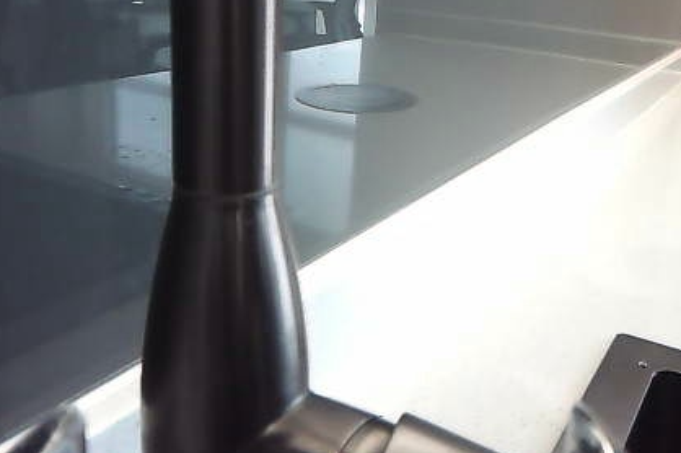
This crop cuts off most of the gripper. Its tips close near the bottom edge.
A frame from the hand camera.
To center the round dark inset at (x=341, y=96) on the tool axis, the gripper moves 2 centimeters left and 8 centimeters down.
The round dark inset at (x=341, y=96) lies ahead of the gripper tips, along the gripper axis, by 26 centimeters.
